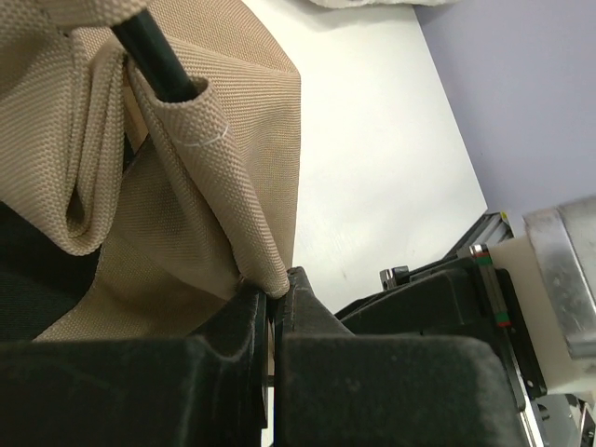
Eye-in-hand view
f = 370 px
the sleeve near 191,126/pixel 319,55 closer to camera	The sleeve near 191,126.
more distant of pixel 537,111 / pixel 23,142	Pixel 537,111.
pixel 258,169 vs pixel 50,225 farther	Pixel 258,169.
